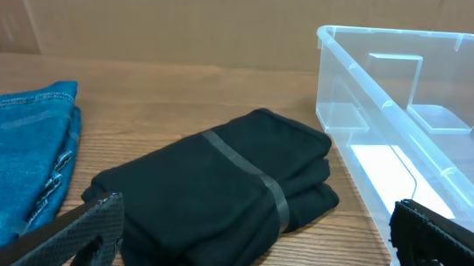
* **gripper lateral delta to the blue fabric at [29, 120]:** Left by 26.6 centimeters.
* **depth to the blue fabric at [29, 120]:** 32.6 centimeters.
